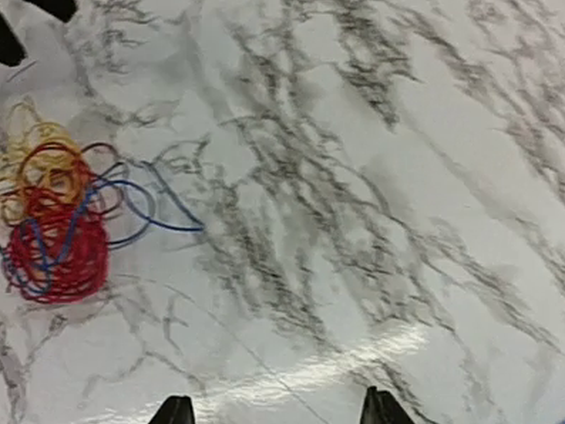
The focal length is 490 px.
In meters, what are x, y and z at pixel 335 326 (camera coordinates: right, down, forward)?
(0.032, 0.069, 0.289)

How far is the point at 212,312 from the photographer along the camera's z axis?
0.286m

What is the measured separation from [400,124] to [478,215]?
0.089 m

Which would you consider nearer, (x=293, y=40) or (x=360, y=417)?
(x=360, y=417)

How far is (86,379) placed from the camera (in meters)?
0.261

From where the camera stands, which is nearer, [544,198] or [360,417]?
[360,417]

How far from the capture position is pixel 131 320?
27.8 cm

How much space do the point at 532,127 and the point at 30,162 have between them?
1.279ft

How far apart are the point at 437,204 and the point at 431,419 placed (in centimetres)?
14.4

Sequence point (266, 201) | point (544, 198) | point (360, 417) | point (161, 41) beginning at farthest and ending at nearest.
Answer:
point (161, 41) > point (544, 198) > point (266, 201) > point (360, 417)

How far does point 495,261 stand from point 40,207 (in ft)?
1.014

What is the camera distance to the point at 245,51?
36.7 cm

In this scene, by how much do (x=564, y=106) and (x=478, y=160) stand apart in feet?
0.398

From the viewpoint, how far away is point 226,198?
1.038ft

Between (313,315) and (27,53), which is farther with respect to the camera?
(27,53)

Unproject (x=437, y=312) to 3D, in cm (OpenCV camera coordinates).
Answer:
(9.8, 6.5, 29.8)

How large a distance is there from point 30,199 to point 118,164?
0.217 feet

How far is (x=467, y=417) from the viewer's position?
272 millimetres

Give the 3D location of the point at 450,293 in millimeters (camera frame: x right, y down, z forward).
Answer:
(109, 54, 304)

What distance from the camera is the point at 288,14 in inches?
15.29

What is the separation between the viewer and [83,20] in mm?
368

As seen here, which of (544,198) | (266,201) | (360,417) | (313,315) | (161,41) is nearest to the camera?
(360,417)

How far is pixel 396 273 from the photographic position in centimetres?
30.6
